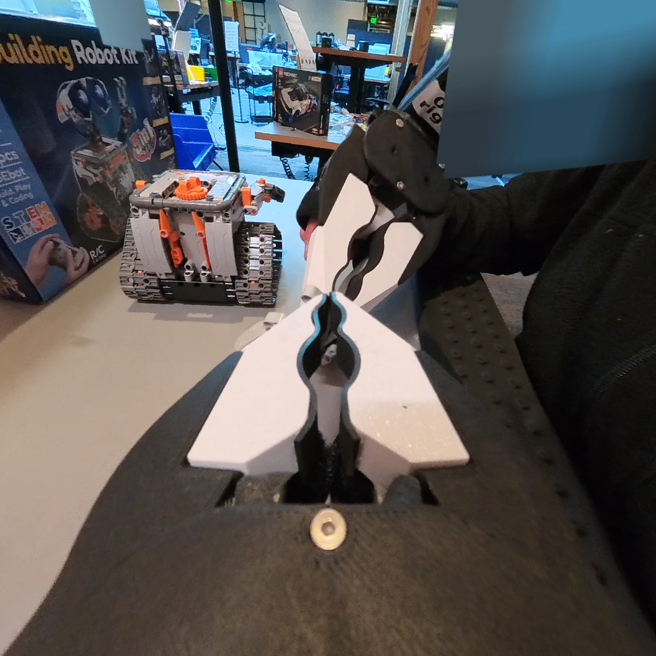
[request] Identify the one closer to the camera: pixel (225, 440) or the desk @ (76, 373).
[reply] I'd say pixel (225, 440).
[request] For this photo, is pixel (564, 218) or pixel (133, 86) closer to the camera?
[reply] Pixel (564, 218) is closest.
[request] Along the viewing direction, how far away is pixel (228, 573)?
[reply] It's about 45 mm away.
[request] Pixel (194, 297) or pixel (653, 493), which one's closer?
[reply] The nearer one is pixel (653, 493).
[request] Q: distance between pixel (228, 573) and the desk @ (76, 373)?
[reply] My estimate is 291 mm.
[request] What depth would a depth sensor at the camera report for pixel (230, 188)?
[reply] Approximately 289 mm.
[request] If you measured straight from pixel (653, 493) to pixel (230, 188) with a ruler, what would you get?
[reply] Approximately 373 mm.
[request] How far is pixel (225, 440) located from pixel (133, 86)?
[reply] Just about 507 mm.
